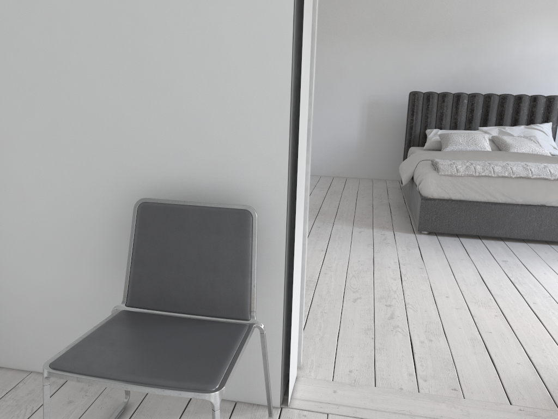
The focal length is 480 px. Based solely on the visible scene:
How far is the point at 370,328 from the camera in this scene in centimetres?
243

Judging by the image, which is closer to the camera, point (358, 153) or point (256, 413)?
point (256, 413)

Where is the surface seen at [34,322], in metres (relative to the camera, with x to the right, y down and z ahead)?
(-0.98, 0.46, 1.93)

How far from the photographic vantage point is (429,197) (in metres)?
3.97

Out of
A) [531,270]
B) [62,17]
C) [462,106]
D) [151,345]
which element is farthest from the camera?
[462,106]

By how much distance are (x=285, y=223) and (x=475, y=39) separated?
531cm

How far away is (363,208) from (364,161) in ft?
5.68

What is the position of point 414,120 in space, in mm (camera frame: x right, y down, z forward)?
(1621, -1042, 5760)

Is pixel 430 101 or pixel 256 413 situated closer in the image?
pixel 256 413

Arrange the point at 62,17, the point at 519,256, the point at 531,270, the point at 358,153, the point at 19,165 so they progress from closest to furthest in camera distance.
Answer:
the point at 62,17 < the point at 19,165 < the point at 531,270 < the point at 519,256 < the point at 358,153

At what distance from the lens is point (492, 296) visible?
2890mm

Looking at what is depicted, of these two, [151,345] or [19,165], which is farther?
[19,165]

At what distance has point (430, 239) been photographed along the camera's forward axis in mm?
3936

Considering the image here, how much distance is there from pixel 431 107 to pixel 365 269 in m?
3.18

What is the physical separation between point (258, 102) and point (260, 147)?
144mm

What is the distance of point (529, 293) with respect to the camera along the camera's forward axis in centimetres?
292

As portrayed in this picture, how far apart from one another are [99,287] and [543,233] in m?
3.44

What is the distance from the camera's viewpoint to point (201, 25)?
1.54m

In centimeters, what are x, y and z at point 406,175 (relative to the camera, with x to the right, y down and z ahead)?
(123, -31, 469)

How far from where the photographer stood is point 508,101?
5.53m

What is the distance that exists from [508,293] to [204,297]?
6.97 feet

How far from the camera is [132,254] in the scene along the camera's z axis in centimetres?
161

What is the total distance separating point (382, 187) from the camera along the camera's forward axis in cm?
596
